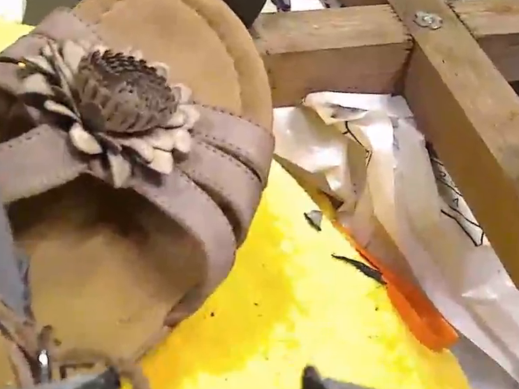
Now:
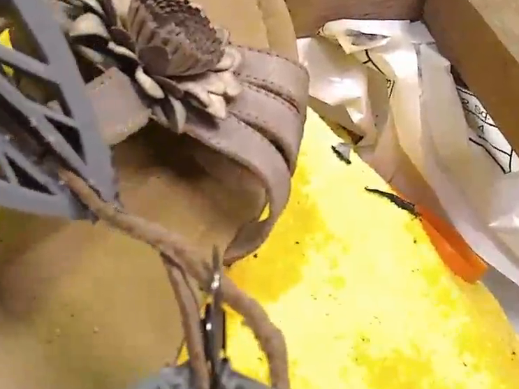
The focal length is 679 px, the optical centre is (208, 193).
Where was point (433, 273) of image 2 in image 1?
[391, 340]
